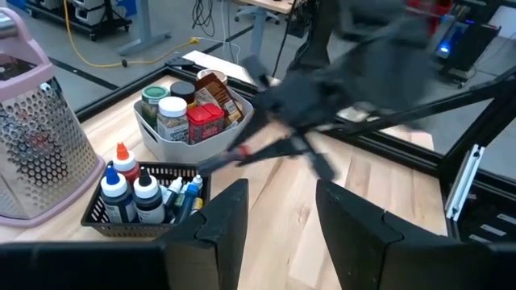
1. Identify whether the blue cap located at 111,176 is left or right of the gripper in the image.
From what I can see, left.
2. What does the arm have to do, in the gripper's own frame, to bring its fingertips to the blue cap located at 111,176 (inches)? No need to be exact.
In the end effector's own frame, reaching the blue cap located at 111,176 takes a move of 7 in left, 3 in down and 7 in forward.
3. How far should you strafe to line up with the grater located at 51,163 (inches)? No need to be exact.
12 in left to line up with the grater located at 51,163.
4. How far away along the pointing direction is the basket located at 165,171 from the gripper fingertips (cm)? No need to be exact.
That'd be 29 cm.
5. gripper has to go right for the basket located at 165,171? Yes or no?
no
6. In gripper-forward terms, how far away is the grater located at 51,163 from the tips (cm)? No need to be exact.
Estimated 23 cm.
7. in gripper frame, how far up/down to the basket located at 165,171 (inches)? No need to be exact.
The gripper's vertical error to the basket located at 165,171, expressed in its own frame, is 5 in down.
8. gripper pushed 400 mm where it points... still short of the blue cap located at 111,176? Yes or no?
no
